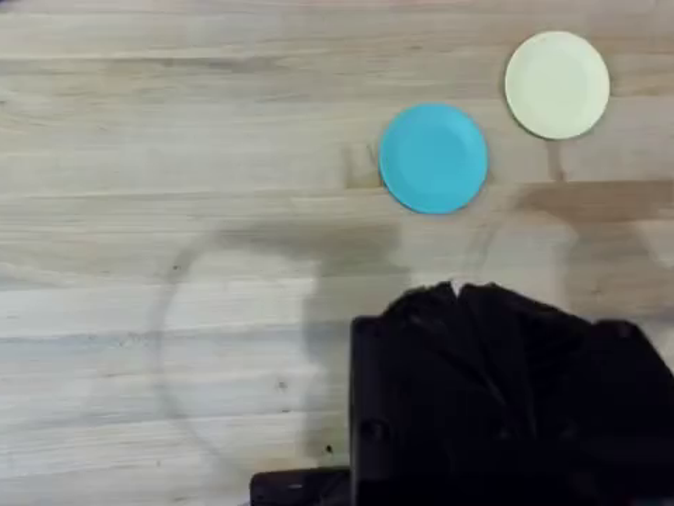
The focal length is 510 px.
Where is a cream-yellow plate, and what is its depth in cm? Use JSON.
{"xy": [556, 86], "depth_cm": 54.8}
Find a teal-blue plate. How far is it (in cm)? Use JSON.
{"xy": [433, 159], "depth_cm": 53.7}
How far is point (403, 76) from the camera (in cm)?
54.0
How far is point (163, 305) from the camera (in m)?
0.52
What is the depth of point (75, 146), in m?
0.51
